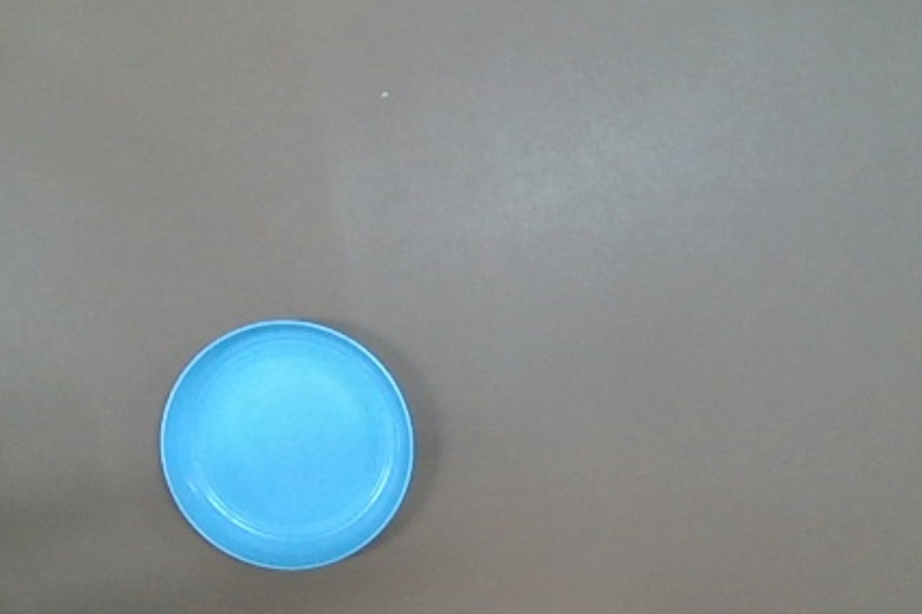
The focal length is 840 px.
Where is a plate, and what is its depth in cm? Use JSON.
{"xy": [286, 432], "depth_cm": 65.6}
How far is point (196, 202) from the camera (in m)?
0.646
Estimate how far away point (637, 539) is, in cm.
67.7
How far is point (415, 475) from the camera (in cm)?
67.0
